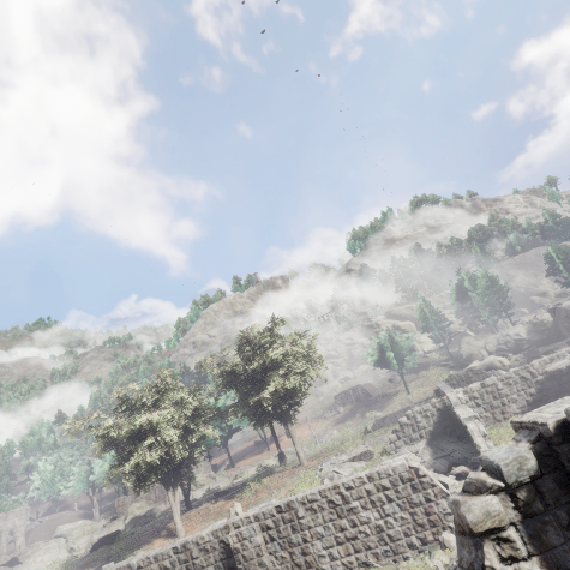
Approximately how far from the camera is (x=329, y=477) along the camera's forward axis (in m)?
23.4

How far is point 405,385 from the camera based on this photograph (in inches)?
2009

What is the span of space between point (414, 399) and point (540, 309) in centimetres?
4936

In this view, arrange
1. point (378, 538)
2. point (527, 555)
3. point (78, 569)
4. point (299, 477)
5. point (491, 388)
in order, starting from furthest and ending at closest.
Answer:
point (78, 569) > point (299, 477) > point (491, 388) > point (378, 538) > point (527, 555)

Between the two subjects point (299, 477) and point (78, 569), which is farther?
point (78, 569)

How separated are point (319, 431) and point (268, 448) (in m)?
8.33

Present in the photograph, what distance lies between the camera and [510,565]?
608 centimetres

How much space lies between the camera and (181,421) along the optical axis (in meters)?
27.4

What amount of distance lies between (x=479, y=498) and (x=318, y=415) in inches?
2375

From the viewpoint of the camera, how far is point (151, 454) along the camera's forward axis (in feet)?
73.5

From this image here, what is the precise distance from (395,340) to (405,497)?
40.7 meters

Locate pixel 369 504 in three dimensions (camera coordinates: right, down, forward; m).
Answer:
(3.17, 8.28, 14.54)

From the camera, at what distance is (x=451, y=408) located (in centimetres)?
2077

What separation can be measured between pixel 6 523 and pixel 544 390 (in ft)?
214

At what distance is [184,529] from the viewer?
2598 cm

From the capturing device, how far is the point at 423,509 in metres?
13.9

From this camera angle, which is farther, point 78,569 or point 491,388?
point 78,569

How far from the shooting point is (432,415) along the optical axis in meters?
23.0

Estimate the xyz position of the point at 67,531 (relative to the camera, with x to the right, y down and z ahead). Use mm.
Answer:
(-25763, 29312, 46476)

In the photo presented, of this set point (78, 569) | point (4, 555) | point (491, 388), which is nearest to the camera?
point (491, 388)

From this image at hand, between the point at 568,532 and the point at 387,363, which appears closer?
the point at 568,532

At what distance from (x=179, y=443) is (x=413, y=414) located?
14936 millimetres

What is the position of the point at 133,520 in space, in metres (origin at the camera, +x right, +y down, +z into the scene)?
(-16.29, 25.48, 42.14)
